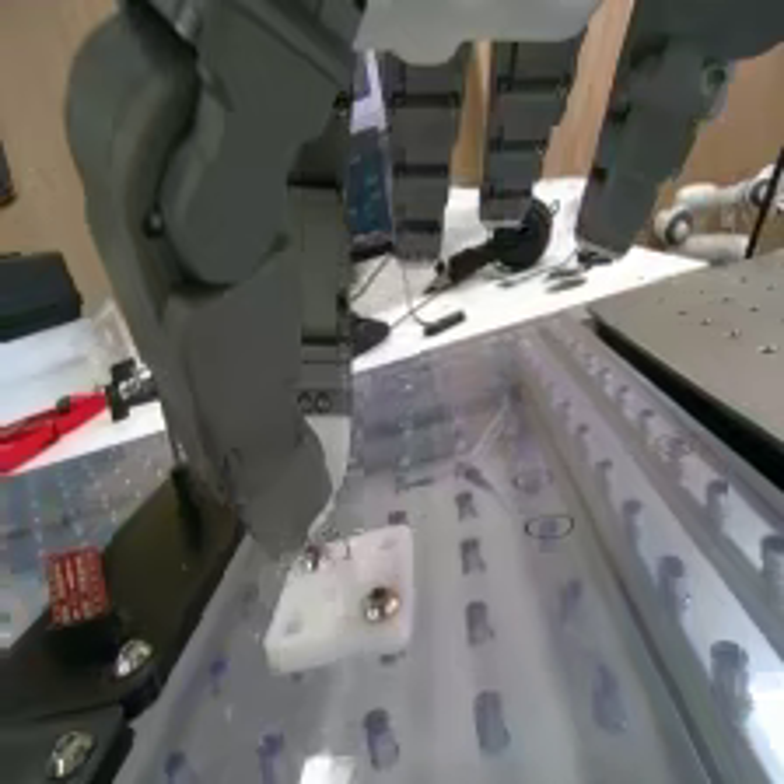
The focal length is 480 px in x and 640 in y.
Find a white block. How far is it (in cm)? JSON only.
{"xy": [334, 628], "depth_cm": 12.7}
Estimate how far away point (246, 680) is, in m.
0.130
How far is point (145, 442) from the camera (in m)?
0.372
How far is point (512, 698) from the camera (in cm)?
10.5
